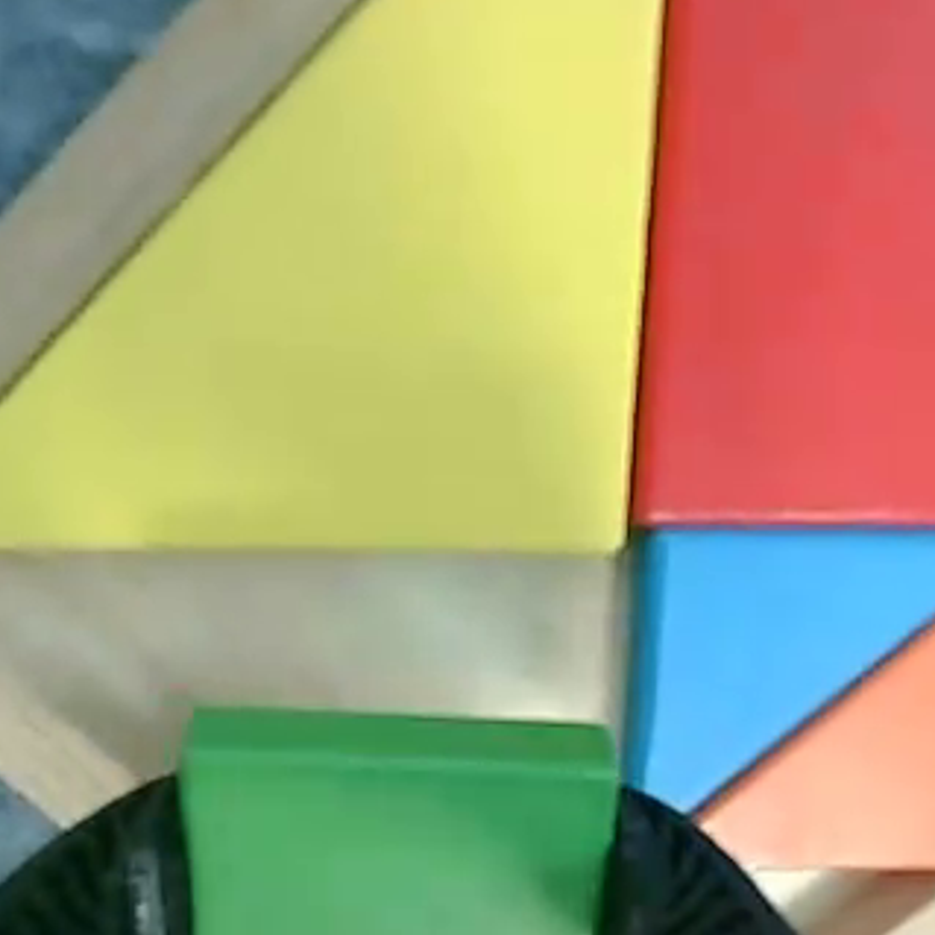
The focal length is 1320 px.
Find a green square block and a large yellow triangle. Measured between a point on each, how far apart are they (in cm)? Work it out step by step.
Green square block: pixel (397, 871), depth ≈ 11.2 cm
Large yellow triangle: pixel (370, 344), depth ≈ 11.7 cm
Difference in the image plane ≈ 4.6 cm
Depth difference = 11.7 − 11.2 = 0.5 cm
Distance = √(difference in the image plane² + depth difference²) = √(4.6² + 0.5²) = 4.6 cm
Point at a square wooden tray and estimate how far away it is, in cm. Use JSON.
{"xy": [63, 666], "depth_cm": 13.9}
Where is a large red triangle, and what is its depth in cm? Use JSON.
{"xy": [930, 315], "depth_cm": 11.5}
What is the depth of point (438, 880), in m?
0.112
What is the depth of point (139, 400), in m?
0.119
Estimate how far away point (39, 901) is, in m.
0.102
